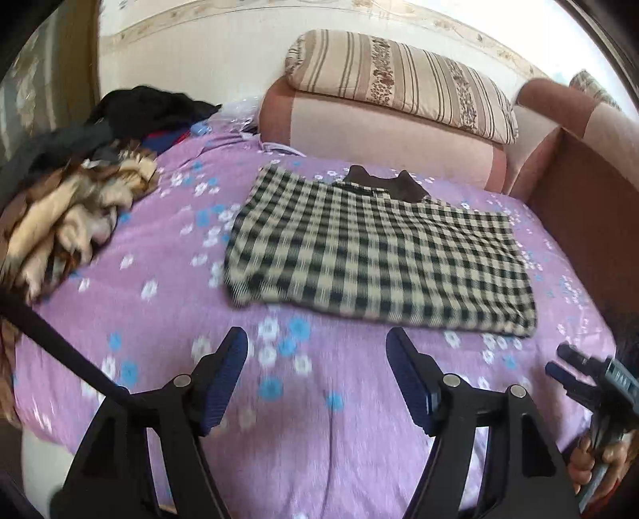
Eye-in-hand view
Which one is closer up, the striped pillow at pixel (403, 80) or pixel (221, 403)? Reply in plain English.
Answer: From the camera's viewpoint, the closer of the striped pillow at pixel (403, 80) and pixel (221, 403) is pixel (221, 403).
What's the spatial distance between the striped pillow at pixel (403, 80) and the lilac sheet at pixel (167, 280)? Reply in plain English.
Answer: In the real scene, the striped pillow at pixel (403, 80) and the lilac sheet at pixel (167, 280) are separated by 72.0 cm, point to point.
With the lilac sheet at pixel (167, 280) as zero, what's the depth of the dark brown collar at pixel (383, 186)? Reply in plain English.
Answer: The depth of the dark brown collar at pixel (383, 186) minus the depth of the lilac sheet at pixel (167, 280) comes out to 20.3 cm.
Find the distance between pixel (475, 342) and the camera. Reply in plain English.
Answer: In camera coordinates, pixel (475, 342) has a depth of 26.0 cm.
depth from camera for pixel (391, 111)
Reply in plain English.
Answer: The distance from the camera to pixel (391, 111) is 55.4 cm.
